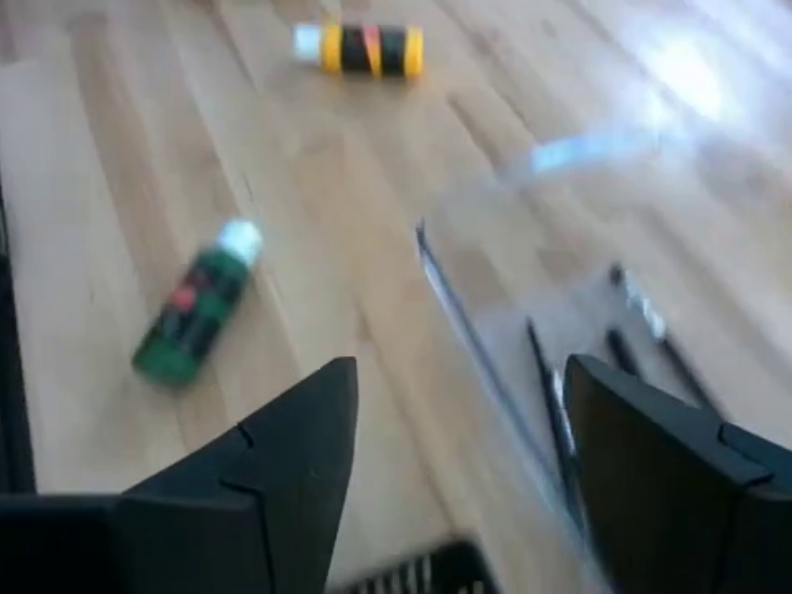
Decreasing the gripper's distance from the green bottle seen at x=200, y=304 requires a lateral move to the left.
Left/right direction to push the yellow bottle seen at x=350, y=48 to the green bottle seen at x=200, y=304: left.
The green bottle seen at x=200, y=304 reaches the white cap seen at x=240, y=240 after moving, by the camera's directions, 12 mm right, 37 mm up and 26 mm forward.
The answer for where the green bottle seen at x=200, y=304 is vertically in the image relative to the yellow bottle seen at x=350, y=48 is down.
